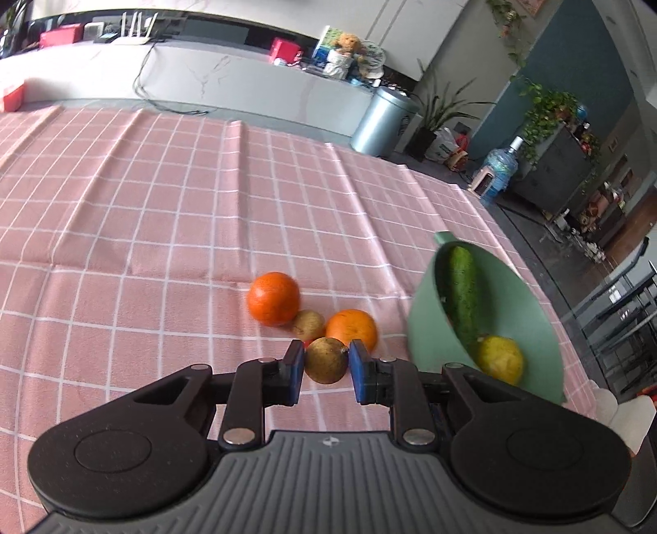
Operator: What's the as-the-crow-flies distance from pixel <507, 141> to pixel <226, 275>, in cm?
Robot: 295.5 cm.
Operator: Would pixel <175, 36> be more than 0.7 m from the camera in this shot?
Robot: Yes.
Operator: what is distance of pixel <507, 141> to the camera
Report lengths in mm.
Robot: 2299 mm.
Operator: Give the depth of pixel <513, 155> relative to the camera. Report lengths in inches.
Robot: 81.6 in.
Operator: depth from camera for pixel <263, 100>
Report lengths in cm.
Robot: 141.6 cm.
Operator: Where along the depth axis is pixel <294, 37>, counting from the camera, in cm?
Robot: 138.7 cm.
